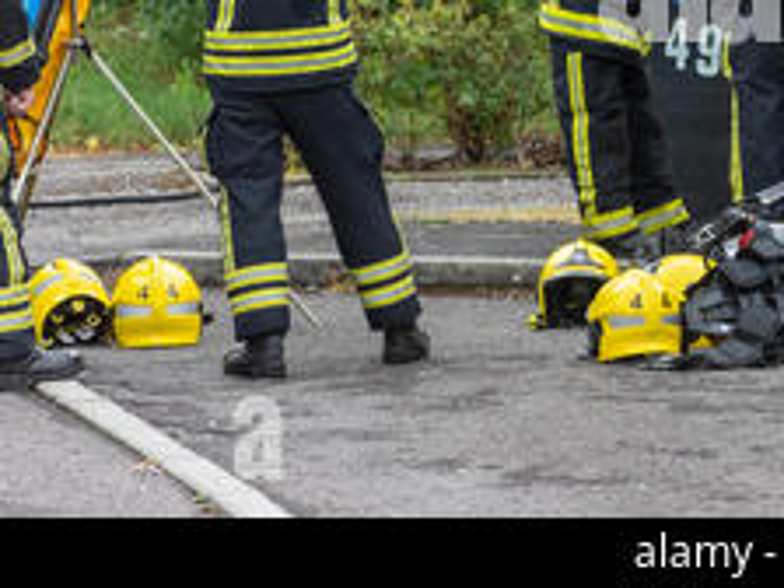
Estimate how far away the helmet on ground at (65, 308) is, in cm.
1876.6
